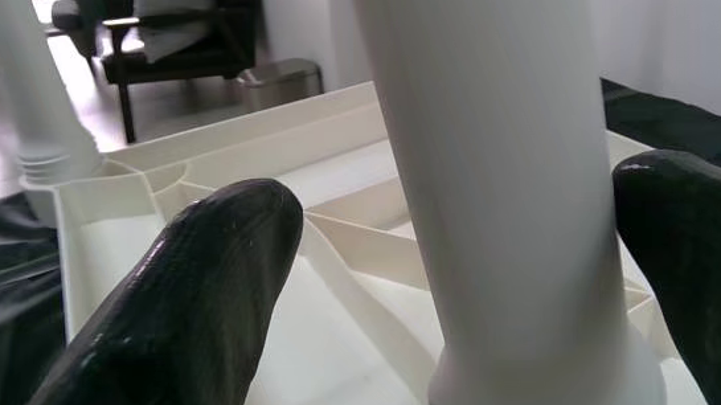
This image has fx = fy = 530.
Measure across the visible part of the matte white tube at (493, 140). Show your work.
Actual span: about 3.1 cm
Opposite edges: (397, 157), (602, 122)
Span in pixels = sqrt((602 - 397)^2 + (157 - 122)^2) = 208 px
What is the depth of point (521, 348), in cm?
8.3
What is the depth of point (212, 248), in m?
0.072
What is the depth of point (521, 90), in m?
0.071
